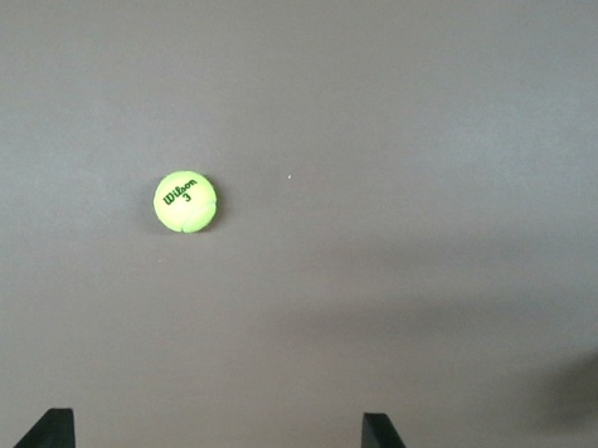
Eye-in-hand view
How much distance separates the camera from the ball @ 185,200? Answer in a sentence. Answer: The ball @ 185,200 is at a depth of 52.0 centimetres.
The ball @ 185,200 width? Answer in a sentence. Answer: Measured across, the ball @ 185,200 comes to 6.7 centimetres.
